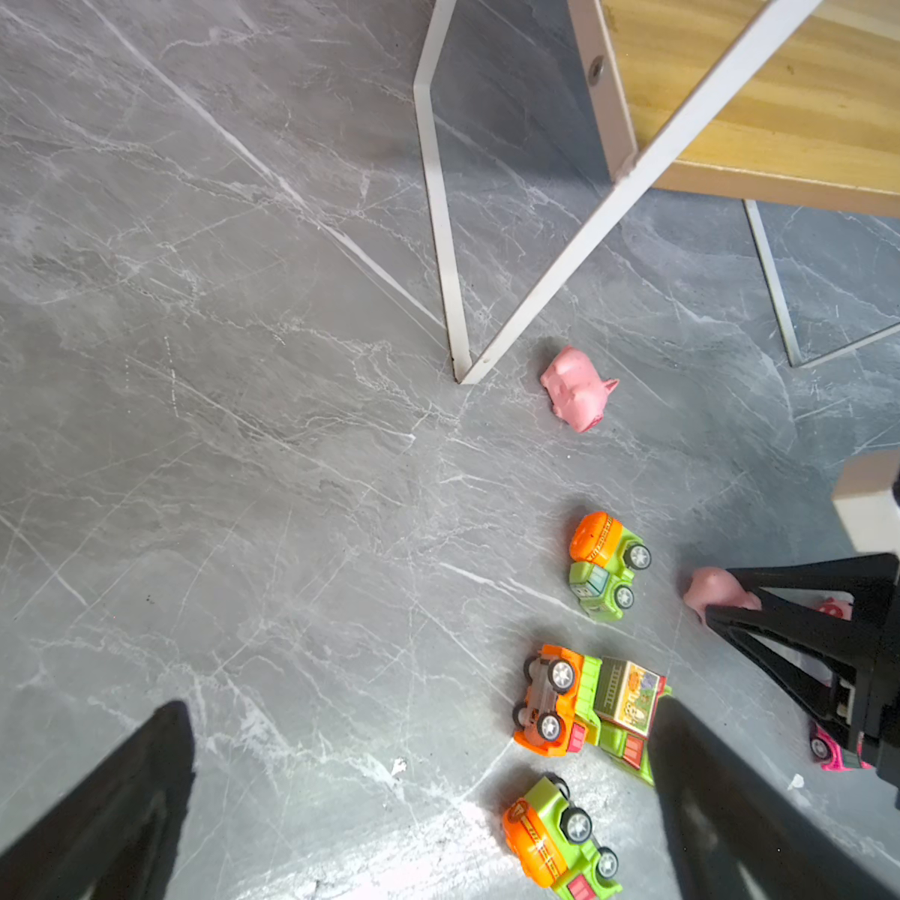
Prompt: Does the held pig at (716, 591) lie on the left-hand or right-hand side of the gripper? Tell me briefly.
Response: My answer: right.

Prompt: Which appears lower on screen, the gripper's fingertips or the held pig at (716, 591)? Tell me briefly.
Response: In the image, the gripper's fingertips appear lower than the held pig at (716, 591).

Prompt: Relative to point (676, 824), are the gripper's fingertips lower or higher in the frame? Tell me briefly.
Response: In the frame, the gripper's fingertips appear higher than point (676, 824).

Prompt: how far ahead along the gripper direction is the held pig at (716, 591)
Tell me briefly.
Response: Around 16.6 cm to go.

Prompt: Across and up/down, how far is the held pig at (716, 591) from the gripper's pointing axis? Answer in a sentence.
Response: The gripper should go 17.2 cm to the right and 12.0 cm down.

